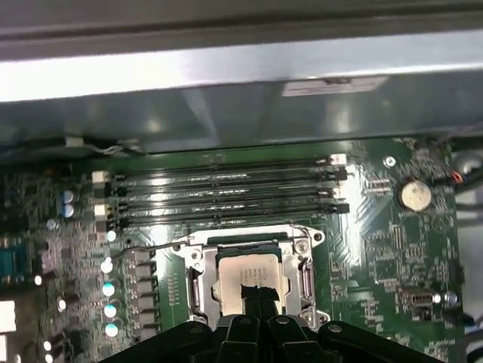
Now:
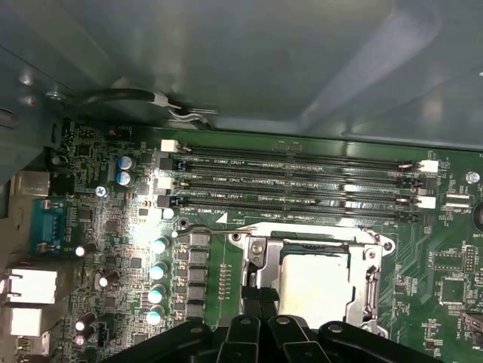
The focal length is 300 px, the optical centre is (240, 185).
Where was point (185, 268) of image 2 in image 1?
[135, 281]
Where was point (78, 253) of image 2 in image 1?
[36, 282]
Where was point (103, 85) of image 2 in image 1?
[13, 139]
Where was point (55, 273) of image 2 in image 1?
[13, 303]
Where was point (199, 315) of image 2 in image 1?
[153, 322]
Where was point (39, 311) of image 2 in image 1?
[4, 337]
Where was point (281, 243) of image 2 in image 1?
[215, 249]
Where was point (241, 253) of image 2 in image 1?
[183, 262]
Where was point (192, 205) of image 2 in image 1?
[134, 224]
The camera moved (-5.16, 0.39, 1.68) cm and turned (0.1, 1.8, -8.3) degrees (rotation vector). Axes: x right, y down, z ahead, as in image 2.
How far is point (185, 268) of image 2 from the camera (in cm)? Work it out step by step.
Same point in image 1: (135, 281)
Lens distortion: small
Without the rotation = (135, 281) rotated by (-0.1, -1.8, 8.3) degrees = (111, 266)
Disparity in x = 111 − 185 = -74 px
Pixels from centre = 111 − 240 = -129 px
Depth = (focal length × move right − pixels from centre × move ahead) / disparity = (300 × (-5.16) − (-129) × 1.68) / (-74) = (-1548 − (-216.72)) / (-74) = -1331.28 / (-74) = 18.0 cm
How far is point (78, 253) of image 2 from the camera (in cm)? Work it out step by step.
Same point in image 1: (36, 282)
Lens distortion: small
Without the rotation = (36, 282) rotated by (-0.1, -1.8, 8.3) degrees = (10, 253)
Disparity in x = 10 − 78 = -68 px
Pixels from centre = 10 − 240 = -230 px
Depth = (focal length × move right − pixels from centre × move ahead) / disparity = (300 × (-5.16) − (-230) × 1.68) / (-68) = (-1548 − (-386.4)) / (-68) = -1161.6 / (-68) = 17.1 cm
